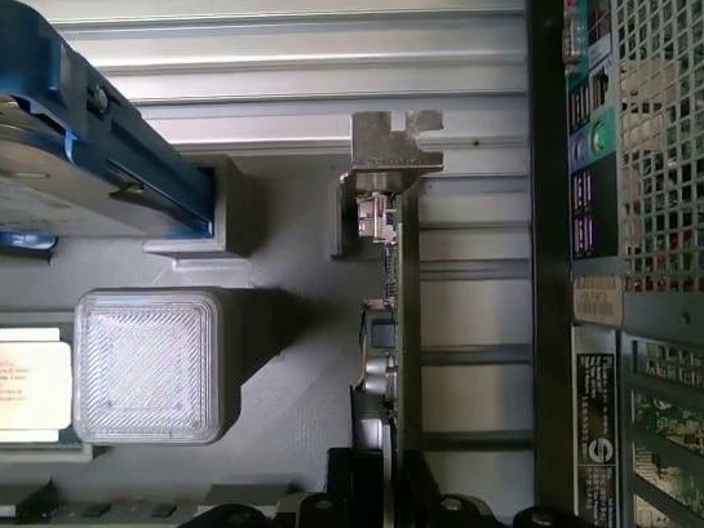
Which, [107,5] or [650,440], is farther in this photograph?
[107,5]

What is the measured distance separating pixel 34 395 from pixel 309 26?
8.22 inches

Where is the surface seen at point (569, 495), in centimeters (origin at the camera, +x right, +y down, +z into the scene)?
(9.1, 9.7, 21.3)

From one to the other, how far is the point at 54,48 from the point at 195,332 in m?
0.056

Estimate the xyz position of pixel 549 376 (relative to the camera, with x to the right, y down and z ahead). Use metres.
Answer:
(0.083, 0.047, 0.216)

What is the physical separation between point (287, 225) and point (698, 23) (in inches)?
6.35

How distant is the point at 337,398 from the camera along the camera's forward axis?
228 millimetres

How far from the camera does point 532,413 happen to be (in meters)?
0.217

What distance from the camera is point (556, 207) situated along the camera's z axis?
0.219 m

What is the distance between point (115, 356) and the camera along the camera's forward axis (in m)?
0.089

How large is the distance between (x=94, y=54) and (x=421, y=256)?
0.186 m

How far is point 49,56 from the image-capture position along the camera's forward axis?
0.086m

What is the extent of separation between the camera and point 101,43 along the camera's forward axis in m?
0.243

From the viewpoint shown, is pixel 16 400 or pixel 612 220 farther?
pixel 16 400

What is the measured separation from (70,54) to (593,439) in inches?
8.86

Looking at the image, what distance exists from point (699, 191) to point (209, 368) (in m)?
0.138

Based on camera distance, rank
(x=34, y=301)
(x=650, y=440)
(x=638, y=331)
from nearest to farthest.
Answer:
(x=638, y=331)
(x=650, y=440)
(x=34, y=301)

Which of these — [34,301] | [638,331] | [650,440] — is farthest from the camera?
[34,301]

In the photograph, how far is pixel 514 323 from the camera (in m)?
0.235

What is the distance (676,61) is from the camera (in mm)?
150

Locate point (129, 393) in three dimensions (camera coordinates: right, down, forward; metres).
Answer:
(-0.040, 0.023, 0.089)

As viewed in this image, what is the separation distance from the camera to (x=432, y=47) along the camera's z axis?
242mm

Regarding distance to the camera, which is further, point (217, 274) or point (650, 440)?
point (217, 274)
